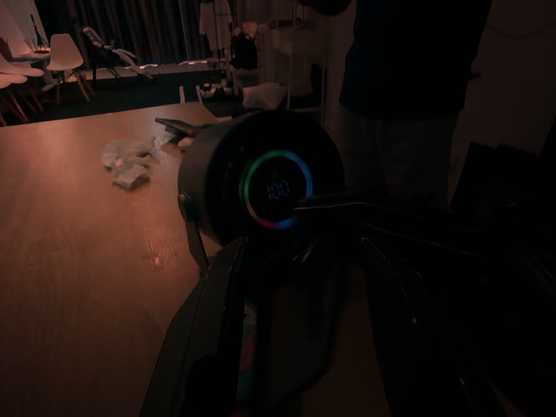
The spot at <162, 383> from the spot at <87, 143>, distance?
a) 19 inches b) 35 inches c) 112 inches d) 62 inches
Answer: b) 35 inches
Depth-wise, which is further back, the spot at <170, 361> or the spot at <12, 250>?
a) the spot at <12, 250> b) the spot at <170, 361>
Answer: a) the spot at <12, 250>
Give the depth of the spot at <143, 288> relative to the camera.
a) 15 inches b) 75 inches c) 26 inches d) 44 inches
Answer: a) 15 inches
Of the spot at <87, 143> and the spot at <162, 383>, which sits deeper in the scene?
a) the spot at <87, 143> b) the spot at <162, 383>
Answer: a) the spot at <87, 143>
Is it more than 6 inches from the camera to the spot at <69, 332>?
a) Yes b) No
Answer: a) Yes
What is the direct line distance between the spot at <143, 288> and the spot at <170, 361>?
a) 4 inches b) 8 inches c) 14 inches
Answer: c) 14 inches
